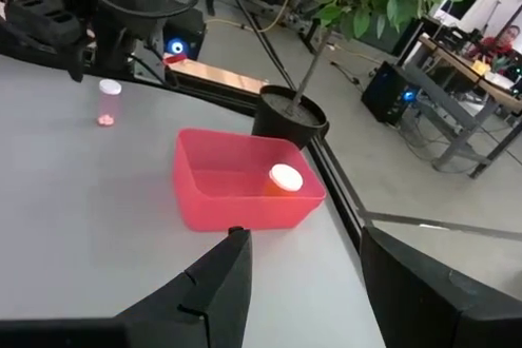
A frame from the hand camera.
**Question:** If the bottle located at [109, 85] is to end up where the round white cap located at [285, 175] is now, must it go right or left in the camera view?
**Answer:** Right.

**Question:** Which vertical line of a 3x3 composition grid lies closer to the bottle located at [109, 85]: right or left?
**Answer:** Left.

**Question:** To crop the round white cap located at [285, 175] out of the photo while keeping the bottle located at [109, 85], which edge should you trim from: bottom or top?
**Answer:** Bottom.

